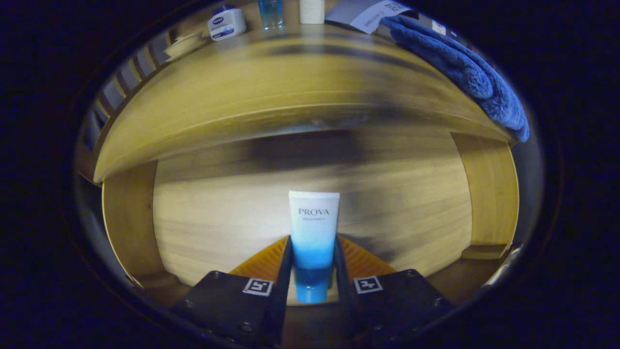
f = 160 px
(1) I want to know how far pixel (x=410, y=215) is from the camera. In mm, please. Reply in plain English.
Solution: The z-distance from the camera to pixel (x=410, y=215) is 160 mm.
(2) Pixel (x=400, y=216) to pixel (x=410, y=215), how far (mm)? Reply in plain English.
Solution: Pixel (x=400, y=216) and pixel (x=410, y=215) sit about 15 mm from each other.
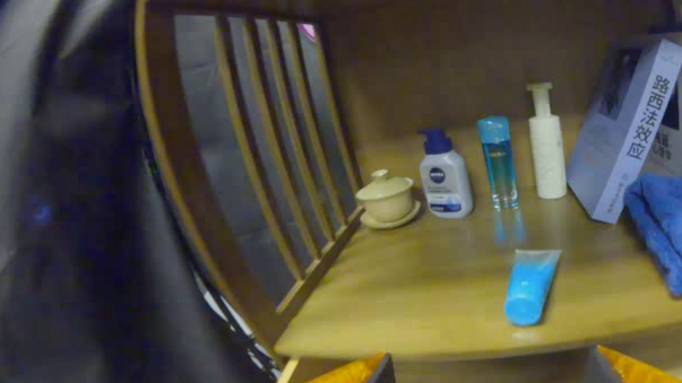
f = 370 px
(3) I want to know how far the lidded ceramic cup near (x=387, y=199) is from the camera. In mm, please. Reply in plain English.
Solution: The z-distance from the camera to the lidded ceramic cup near (x=387, y=199) is 504 mm.
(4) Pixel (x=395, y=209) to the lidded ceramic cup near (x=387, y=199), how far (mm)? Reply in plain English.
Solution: Pixel (x=395, y=209) and the lidded ceramic cup near (x=387, y=199) sit about 22 mm from each other.
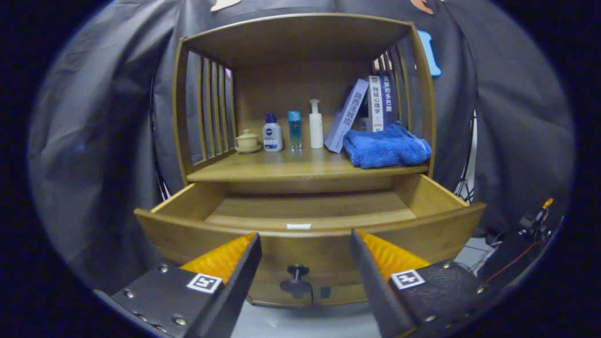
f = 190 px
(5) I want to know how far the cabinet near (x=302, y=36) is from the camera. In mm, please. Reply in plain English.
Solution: The z-distance from the camera to the cabinet near (x=302, y=36) is 382 mm.
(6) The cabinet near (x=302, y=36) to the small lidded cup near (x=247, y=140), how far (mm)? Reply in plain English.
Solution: The cabinet near (x=302, y=36) and the small lidded cup near (x=247, y=140) sit about 381 mm from each other.
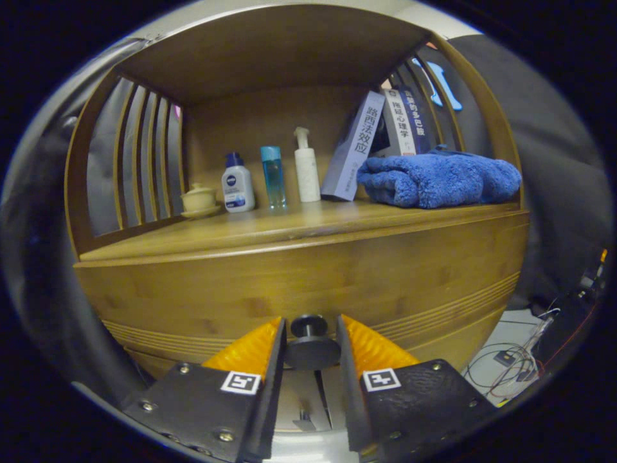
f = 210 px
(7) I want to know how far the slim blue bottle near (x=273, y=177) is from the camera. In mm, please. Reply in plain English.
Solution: The z-distance from the camera to the slim blue bottle near (x=273, y=177) is 411 mm.
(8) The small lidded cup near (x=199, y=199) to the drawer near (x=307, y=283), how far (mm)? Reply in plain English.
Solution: The small lidded cup near (x=199, y=199) and the drawer near (x=307, y=283) sit about 351 mm from each other.
